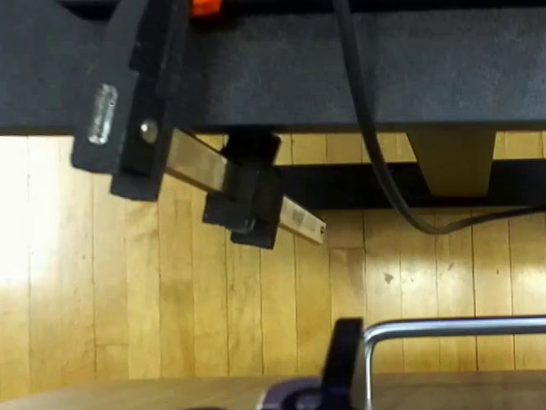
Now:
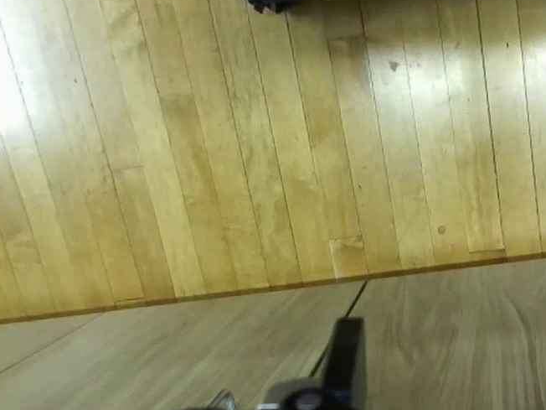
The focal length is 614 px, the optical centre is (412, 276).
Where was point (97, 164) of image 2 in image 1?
[83, 338]
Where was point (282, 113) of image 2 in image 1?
[275, 309]
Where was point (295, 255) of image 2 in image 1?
out of view
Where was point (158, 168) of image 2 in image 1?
[143, 348]
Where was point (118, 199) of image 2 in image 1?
[95, 374]
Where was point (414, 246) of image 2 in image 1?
out of view
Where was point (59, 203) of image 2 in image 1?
[35, 371]
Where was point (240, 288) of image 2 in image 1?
out of view
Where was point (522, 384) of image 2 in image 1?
out of view
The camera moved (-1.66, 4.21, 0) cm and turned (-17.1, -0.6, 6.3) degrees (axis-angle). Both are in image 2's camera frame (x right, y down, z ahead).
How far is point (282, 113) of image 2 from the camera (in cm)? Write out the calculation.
In image 1: (275, 309)
Lens distortion: small
Without the rotation = (275, 309) rotated by (17.1, 0.6, -6.3) degrees = (273, 138)
Parallax in y = 138 - 113 = 25 px
Pixels from centre = 138 - 276 = -138 px
Depth = (focal length × move down - pixels from centre × move ahead) / parallax = (614 × 4.21 - (-138) × 0) / 25 = (2584.94 - 0) / 25 = 2584.94 / 25 = 103.4 cm
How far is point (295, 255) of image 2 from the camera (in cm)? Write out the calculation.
In image 1: out of view, so can't triangulate
Depth by eye ≈ 108.0 cm
